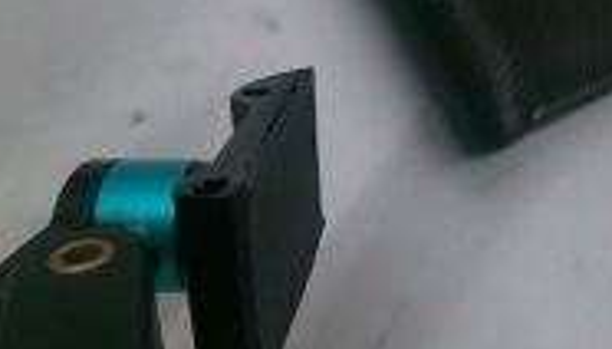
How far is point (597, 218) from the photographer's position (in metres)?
0.150

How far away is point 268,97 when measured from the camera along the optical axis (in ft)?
0.300

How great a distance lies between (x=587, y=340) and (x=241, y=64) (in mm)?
87

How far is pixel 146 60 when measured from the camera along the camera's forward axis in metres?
0.131

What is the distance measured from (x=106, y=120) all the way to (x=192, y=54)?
0.020 metres

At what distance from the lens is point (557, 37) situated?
14.3cm

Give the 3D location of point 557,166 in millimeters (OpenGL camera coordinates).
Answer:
(56, 2, -152)

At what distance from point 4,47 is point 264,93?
54 mm

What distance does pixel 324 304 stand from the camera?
126mm

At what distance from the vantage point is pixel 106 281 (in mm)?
68

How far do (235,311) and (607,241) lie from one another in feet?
0.340

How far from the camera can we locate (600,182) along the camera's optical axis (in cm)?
15.4

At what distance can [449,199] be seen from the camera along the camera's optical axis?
140 millimetres

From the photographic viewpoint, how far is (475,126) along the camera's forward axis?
13.9 cm

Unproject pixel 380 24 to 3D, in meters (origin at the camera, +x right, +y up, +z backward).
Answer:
(0.016, 0.032, -0.149)

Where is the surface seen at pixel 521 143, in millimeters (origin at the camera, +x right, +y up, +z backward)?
(47, 7, -150)

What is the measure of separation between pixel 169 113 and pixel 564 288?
84mm
